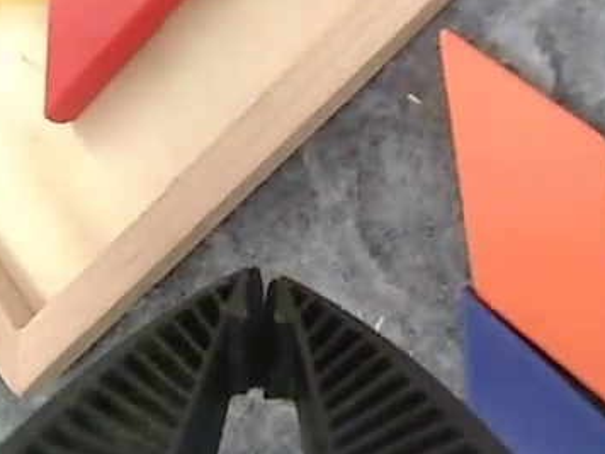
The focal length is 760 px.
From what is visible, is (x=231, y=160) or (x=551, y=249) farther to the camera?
(x=231, y=160)

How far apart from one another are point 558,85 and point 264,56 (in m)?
0.057

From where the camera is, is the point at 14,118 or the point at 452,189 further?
the point at 14,118

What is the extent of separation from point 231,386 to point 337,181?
0.162 feet

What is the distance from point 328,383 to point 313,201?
2.12 inches

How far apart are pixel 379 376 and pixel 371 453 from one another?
0.045 feet

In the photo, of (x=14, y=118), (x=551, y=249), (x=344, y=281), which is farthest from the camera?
(x=14, y=118)

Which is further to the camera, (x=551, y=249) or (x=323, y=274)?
(x=323, y=274)

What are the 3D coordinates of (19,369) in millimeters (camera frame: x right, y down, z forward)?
(-59, 30, 165)

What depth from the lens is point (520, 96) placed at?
0.429ft

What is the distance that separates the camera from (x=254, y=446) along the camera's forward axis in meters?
0.156

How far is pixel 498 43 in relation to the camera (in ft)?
0.456

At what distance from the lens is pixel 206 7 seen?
157mm

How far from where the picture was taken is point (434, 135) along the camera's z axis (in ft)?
0.471

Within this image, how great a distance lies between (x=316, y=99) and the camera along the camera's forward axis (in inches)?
5.78

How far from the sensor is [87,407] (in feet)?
0.311

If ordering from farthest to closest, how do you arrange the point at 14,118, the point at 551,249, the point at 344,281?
the point at 14,118 → the point at 344,281 → the point at 551,249

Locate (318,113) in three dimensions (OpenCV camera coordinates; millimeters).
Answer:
(3, -22, 148)

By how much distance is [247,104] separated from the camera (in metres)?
0.154

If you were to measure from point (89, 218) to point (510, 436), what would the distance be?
95 millimetres

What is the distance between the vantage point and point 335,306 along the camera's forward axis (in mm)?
115

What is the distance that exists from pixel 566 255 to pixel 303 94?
5.7cm

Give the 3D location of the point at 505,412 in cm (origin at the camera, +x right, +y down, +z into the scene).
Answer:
(3.5, 3.1, 13.2)
